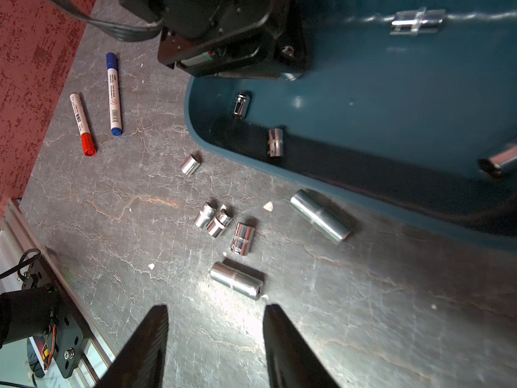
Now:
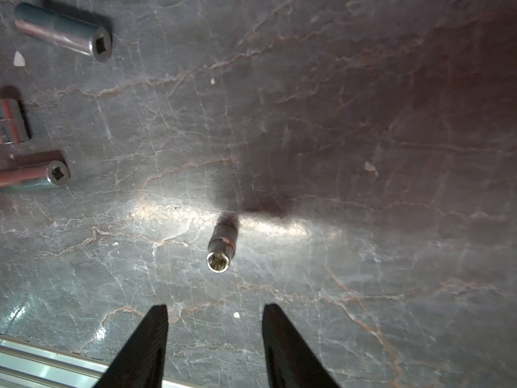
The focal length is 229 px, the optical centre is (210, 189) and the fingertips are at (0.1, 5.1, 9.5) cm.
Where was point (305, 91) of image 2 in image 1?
out of view
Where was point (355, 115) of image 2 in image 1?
out of view
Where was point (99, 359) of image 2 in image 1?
out of view
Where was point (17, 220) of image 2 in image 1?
[199, 294]
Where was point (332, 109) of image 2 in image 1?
out of view
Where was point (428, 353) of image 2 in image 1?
out of view
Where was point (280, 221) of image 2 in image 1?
out of view
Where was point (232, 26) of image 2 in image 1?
[471, 280]
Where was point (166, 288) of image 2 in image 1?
out of view
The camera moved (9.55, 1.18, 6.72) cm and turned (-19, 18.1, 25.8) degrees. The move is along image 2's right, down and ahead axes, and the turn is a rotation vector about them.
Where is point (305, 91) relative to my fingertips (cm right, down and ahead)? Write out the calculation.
Match in image 1: out of view, so can't triangulate
Depth by eye: about 11.9 cm
Right of the camera: about 4.9 cm
Down from the camera: about -4.7 cm
From the fingertips = (right, down, depth) - fingertips = (4.9, -4.7, 11.9) - (0.1, 5.1, 9.5) = (4.8, -9.8, 2.4) cm
Would closing now pinch that exact spot? no
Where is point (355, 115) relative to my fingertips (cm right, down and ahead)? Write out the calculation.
Match in image 1: out of view, so can't triangulate
Depth by eye: about 11.8 cm
Right of the camera: about 7.5 cm
Down from the camera: about -3.6 cm
From the fingertips = (right, down, depth) - fingertips = (7.5, -3.6, 11.8) - (0.1, 5.1, 9.5) = (7.4, -8.7, 2.3) cm
Would closing now pinch that exact spot? no
